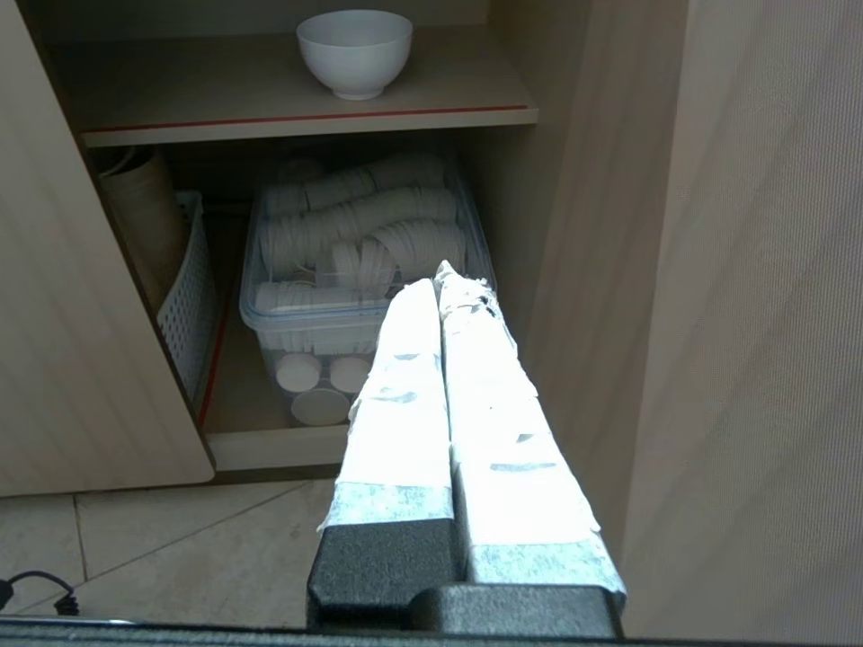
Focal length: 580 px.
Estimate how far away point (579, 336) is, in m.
0.509
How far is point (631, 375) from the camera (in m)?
0.432
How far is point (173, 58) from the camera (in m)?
0.697
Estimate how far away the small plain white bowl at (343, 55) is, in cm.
56.4
